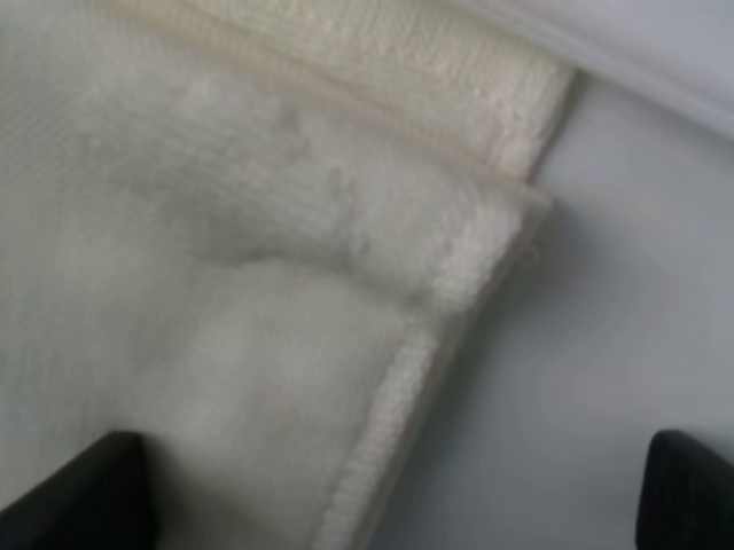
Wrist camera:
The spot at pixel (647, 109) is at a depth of 109 millimeters.
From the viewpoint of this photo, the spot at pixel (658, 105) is 109 millimeters away.
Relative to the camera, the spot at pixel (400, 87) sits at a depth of 112 millimeters.
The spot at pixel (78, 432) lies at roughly 126 millimeters from the camera.
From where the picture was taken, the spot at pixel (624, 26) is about 107 millimeters away.
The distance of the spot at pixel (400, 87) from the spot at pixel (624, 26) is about 35 millimeters.
